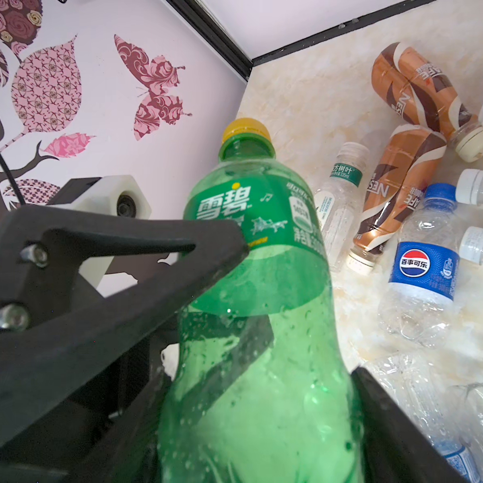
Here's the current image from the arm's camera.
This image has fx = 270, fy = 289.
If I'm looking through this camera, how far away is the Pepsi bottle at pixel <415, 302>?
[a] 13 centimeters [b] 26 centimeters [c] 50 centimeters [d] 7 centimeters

b

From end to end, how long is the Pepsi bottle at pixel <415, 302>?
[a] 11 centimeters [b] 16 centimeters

b

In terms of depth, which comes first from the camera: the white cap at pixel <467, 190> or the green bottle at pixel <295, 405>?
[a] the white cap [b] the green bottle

b

